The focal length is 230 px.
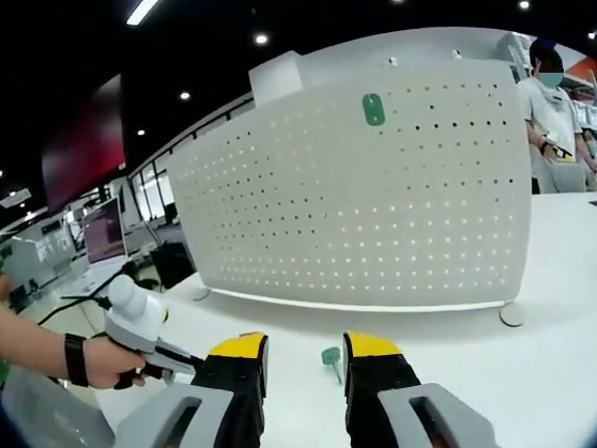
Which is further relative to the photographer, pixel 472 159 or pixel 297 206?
pixel 297 206

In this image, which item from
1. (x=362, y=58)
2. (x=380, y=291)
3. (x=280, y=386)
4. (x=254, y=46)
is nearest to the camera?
(x=280, y=386)

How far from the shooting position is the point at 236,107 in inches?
140.31

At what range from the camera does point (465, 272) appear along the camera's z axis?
0.263m

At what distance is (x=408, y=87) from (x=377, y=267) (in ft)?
0.876

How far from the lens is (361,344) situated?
0.089m

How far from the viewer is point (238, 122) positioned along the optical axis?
35.9 cm

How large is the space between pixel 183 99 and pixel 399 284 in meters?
4.339

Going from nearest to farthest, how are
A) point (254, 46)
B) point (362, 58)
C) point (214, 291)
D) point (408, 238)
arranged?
1. point (408, 238)
2. point (214, 291)
3. point (362, 58)
4. point (254, 46)

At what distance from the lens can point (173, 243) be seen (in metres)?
2.386

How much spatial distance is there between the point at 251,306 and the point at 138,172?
21.839 feet

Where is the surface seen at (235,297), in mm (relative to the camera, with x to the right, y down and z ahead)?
(-151, 177, 510)

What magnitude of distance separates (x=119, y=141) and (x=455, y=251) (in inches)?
34.70

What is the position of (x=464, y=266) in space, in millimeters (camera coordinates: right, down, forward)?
(244, 62, 263)

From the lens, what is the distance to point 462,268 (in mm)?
265

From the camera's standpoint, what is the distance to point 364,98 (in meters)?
0.259

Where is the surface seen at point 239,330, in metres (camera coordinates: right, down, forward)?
(-0.114, 0.202, 0.384)

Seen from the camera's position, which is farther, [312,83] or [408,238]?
[312,83]

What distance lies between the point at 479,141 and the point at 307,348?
1.254ft

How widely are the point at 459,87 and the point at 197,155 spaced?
1.576ft

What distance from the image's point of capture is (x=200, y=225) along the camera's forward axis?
49.6 cm

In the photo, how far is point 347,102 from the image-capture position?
0.889ft
